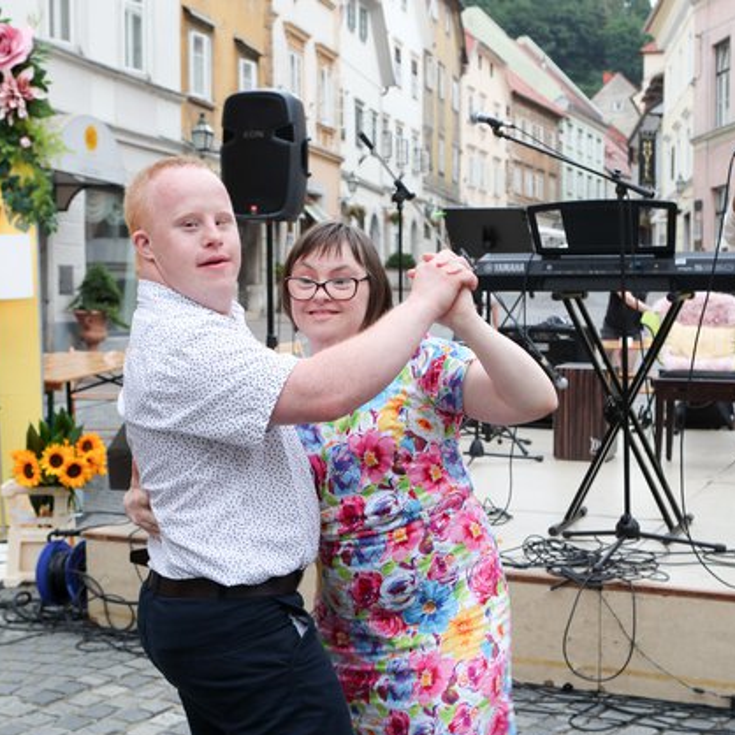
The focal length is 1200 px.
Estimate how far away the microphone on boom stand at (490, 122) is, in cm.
387.7
